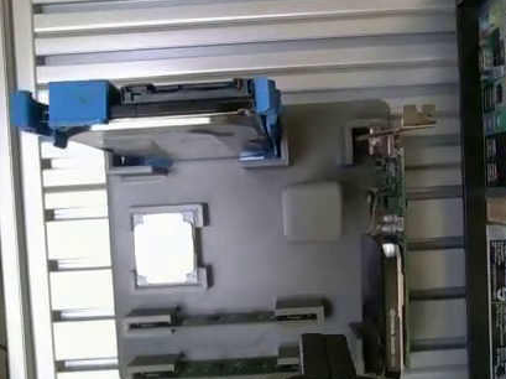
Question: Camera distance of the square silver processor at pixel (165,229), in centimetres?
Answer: About 35.8 centimetres.

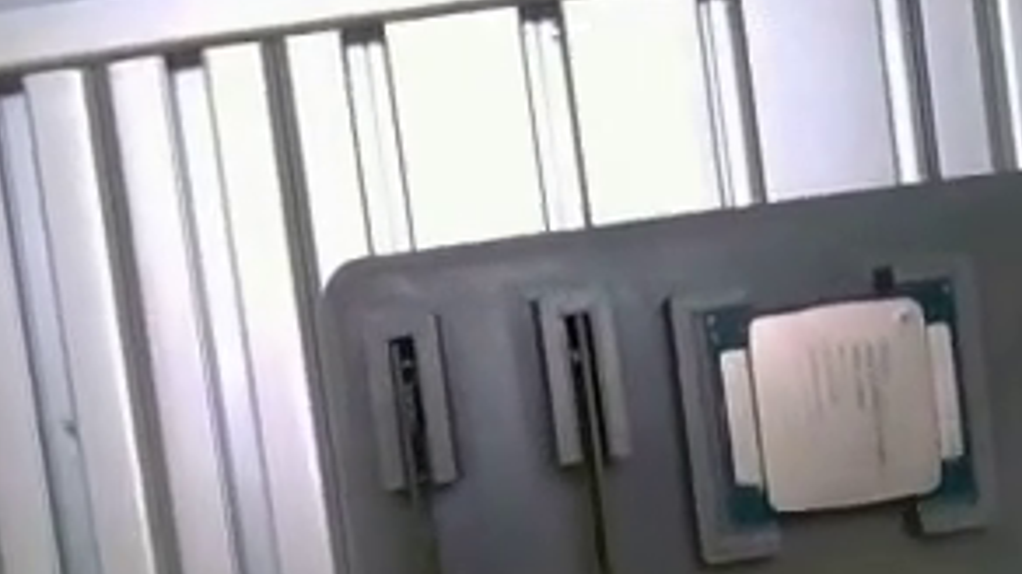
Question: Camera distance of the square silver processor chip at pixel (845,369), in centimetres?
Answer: About 28.9 centimetres.

